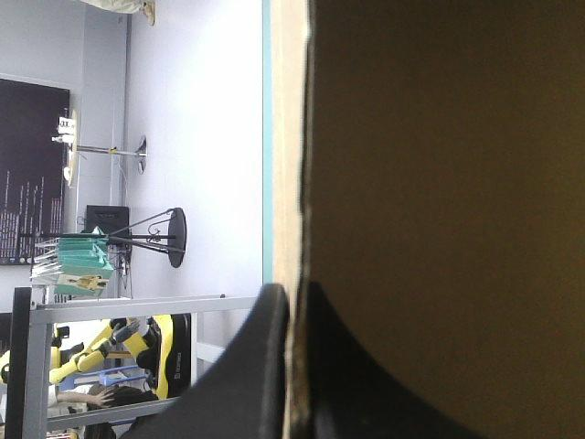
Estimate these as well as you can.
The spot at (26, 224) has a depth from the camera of 3.43 m.
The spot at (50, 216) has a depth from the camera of 3.52 m.
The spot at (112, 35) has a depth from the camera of 4.01 m.
